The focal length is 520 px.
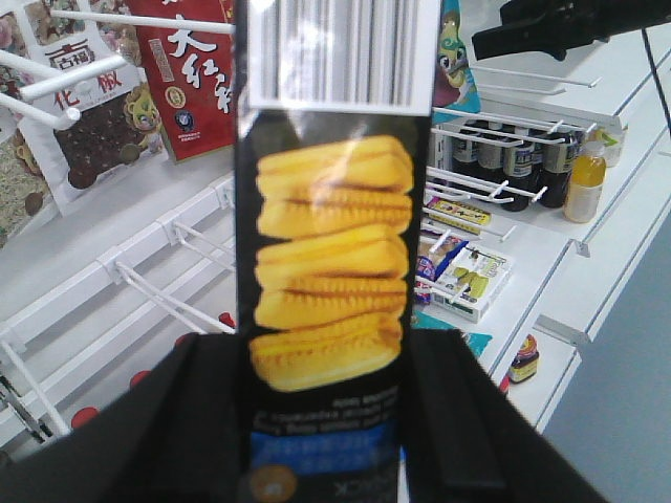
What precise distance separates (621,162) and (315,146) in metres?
1.430

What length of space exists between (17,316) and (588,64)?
111.4 cm

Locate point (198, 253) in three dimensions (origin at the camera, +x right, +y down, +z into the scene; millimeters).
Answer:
(-168, 30, 716)

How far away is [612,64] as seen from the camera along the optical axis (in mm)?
1065

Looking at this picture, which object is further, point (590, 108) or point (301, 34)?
point (590, 108)

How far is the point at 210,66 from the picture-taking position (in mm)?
566

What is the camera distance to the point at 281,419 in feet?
0.322

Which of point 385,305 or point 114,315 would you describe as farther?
point 114,315

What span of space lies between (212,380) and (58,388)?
0.594 meters

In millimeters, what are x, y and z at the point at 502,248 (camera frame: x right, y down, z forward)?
(364, 35, 1031)

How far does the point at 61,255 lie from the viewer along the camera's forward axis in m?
0.570

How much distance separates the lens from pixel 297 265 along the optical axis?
9.2 cm

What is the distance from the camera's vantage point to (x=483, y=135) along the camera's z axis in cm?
116.2

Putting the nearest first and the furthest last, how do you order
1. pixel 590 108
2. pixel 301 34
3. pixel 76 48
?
pixel 301 34 → pixel 76 48 → pixel 590 108

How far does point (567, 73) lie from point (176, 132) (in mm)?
841

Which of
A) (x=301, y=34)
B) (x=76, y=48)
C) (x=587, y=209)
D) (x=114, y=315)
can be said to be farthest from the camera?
(x=587, y=209)

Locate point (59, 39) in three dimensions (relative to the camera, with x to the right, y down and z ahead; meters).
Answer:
(-0.225, -0.167, 0.450)

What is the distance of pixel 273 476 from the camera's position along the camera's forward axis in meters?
0.101

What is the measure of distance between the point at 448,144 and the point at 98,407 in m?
0.914

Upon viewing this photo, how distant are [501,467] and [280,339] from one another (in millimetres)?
41

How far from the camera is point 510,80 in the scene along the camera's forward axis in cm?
108.0

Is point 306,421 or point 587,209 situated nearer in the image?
point 306,421

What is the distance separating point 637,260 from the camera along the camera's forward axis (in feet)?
4.578
